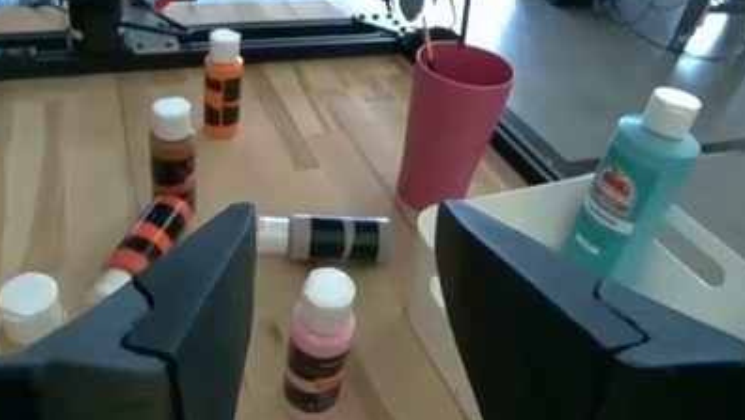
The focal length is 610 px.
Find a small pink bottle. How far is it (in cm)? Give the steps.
Location: (324, 315)
Endpoints: (291, 342), (348, 351)
Apparent size = √((348 − 291)² + (351 − 342)²) = 58 px
True size ≈ 3.0 cm
Depth = focal length × true size ÷ apparent size = 610 × 3.0 ÷ 58 = 31.6 cm
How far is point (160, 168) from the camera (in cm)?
45.0
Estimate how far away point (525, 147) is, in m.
0.593
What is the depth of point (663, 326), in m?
0.064
